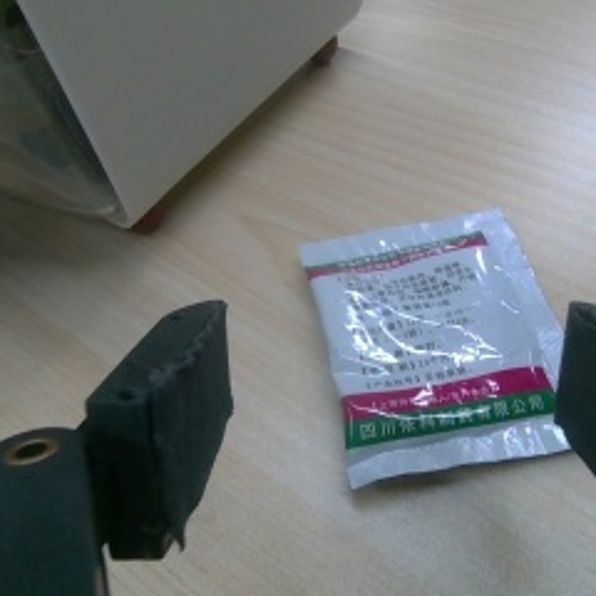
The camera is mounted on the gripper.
What's the distance to the sachet from the camera position? Answer in a sentence.
=> The camera is separated from the sachet by 5.9 inches.
Could you tell me the width of the sachet? Answer in a sentence.
=> A gripper closing on the sachet needs an opening of about 2.6 inches.
